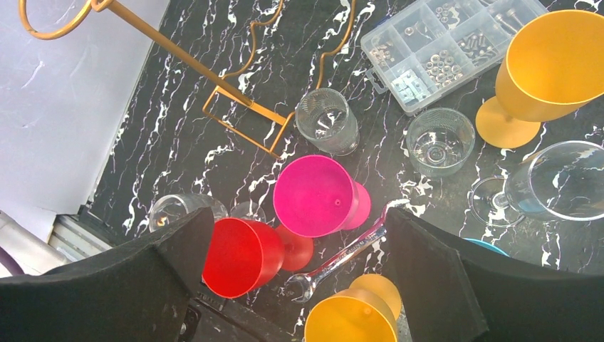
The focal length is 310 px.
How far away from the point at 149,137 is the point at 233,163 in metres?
0.212

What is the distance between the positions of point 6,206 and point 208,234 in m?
0.679

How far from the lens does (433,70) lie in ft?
1.357

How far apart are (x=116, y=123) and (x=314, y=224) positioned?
573mm

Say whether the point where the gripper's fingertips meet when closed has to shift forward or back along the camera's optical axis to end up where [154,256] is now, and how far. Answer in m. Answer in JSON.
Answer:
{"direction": "back", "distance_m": 0.059}

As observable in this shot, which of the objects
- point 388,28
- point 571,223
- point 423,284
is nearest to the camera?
point 423,284

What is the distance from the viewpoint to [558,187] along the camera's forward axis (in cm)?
36.7

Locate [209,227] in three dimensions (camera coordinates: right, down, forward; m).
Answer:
(-0.044, 0.025, 0.144)

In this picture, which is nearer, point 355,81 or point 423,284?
point 423,284

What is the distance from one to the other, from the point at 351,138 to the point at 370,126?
2.67 inches

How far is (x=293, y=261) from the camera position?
1.530 ft

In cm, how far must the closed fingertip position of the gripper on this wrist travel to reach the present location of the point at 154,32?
25.8

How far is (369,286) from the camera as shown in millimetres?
419

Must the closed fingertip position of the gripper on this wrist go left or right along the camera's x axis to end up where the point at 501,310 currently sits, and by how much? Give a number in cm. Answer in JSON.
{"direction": "right", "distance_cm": 4.3}

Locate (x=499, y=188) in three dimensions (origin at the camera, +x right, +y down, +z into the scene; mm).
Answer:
(256, 19, 398)

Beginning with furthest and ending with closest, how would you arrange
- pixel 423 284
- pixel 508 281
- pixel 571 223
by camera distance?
pixel 571 223 > pixel 423 284 > pixel 508 281

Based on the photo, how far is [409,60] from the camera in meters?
0.427

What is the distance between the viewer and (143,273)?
8.4 centimetres

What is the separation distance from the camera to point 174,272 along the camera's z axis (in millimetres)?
104

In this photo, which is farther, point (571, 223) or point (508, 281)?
point (571, 223)

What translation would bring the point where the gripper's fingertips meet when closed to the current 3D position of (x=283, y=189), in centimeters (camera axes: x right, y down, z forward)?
(-1.8, -0.2, 18.1)

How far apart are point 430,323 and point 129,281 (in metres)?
0.089

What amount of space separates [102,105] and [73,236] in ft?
0.950

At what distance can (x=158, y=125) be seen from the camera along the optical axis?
0.617 m

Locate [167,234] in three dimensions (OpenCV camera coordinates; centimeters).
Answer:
(-4.6, 2.0, 10.3)

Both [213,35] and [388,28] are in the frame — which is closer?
[388,28]

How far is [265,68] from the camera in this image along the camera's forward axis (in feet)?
1.807
